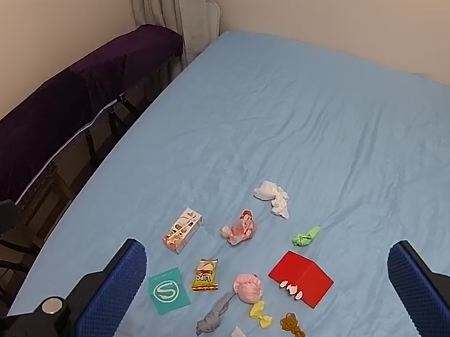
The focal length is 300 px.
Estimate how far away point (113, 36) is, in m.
1.286
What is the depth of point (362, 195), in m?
0.843
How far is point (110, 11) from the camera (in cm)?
120.3
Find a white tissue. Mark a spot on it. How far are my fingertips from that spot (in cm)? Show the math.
Where the fingertips would meet: at (268, 243), depth ~ 12.9 cm
White tissue: at (268, 191), depth ~ 82.1 cm
Ahead = object depth - fingertip depth = 82.1 - 12.9 = 69.2 cm
Right of the fingertips ~ 0.4 cm
Down from the fingertips ~ 4.7 cm
Straight-line distance = sqrt(ahead**2 + right**2 + down**2) = sqrt(69.2**2 + 0.4**2 + 4.7**2) = 69.4 cm
